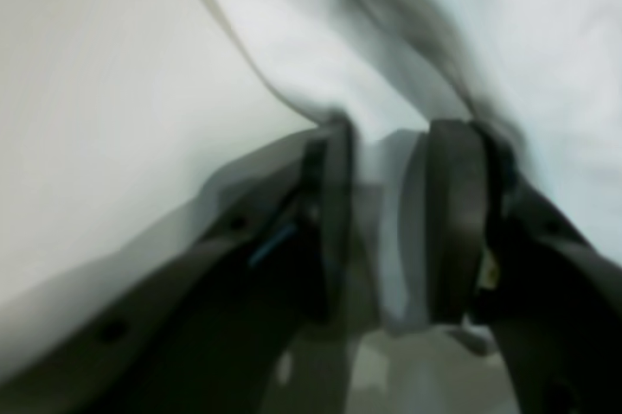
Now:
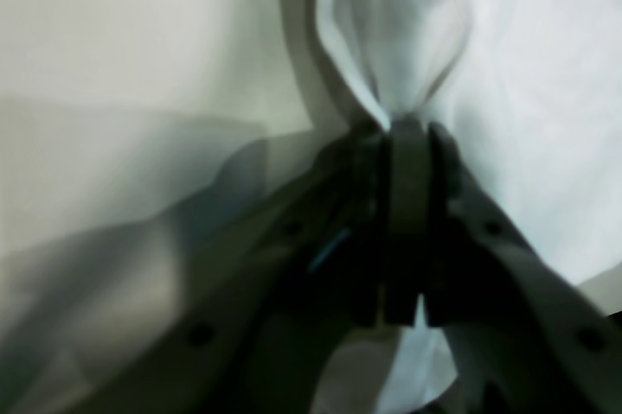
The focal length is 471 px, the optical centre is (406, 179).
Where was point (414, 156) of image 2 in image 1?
on the gripper
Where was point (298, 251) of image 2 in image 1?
on the gripper
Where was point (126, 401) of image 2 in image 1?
on the gripper
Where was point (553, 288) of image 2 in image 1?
on the gripper
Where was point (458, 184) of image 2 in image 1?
on the gripper
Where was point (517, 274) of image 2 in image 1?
on the gripper
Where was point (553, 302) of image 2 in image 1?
on the gripper
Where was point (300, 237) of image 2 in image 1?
on the gripper
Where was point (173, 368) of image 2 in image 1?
on the gripper
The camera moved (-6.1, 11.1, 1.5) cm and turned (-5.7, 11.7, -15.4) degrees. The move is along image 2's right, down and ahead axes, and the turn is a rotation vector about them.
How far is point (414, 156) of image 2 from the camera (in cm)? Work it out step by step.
Match in image 1: it moves with the camera, so can't triangulate
Depth: about 10.3 cm
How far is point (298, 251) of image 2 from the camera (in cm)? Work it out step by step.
Match in image 1: it moves with the camera, so can't triangulate
Depth: about 8.0 cm
